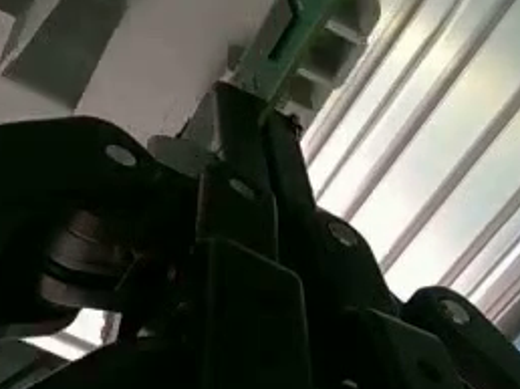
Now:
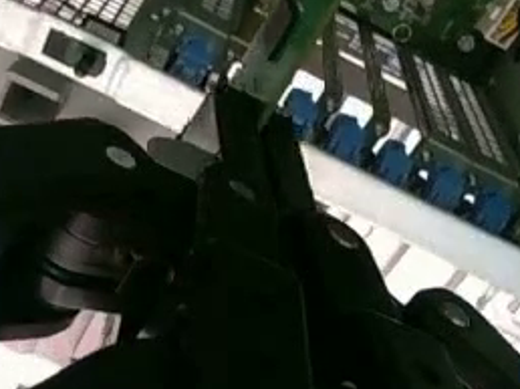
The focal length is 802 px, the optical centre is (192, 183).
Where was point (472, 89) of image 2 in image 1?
out of view
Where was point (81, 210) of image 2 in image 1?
on the gripper
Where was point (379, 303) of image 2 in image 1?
on the gripper
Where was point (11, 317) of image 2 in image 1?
on the gripper
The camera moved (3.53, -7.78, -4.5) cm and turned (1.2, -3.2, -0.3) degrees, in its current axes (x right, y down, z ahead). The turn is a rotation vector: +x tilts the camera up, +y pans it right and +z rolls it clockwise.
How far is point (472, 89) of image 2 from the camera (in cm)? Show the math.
Same point in image 1: out of view, so can't triangulate
Depth ≈ 37.4 cm
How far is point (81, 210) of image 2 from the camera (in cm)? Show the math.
Same point in image 1: it moves with the camera, so can't triangulate
Depth ≈ 10.7 cm
